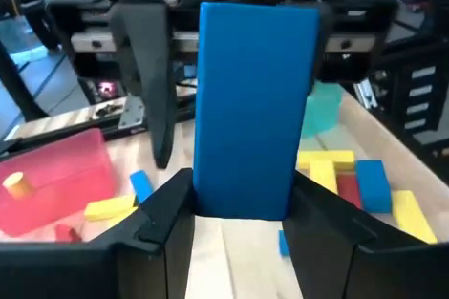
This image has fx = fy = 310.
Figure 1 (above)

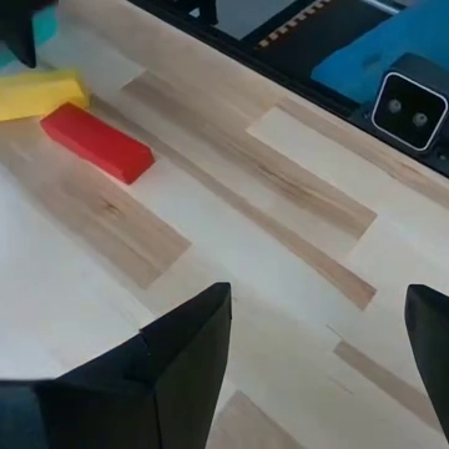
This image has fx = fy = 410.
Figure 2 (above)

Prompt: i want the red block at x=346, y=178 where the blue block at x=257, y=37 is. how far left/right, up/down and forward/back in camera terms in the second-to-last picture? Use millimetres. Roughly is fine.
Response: Left 159 mm, up 84 mm, back 310 mm

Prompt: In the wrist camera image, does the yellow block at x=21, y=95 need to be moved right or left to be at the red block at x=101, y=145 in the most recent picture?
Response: Right

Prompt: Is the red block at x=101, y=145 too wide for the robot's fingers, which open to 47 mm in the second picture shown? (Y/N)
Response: N

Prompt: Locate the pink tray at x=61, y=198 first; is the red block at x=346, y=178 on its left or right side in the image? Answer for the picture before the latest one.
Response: Right

